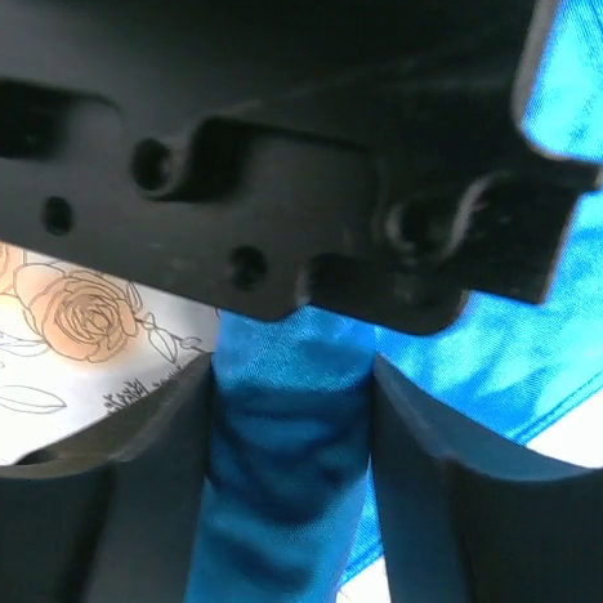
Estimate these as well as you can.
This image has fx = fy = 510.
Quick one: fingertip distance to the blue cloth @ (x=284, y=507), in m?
0.040
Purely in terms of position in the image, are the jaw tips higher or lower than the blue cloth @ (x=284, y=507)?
higher
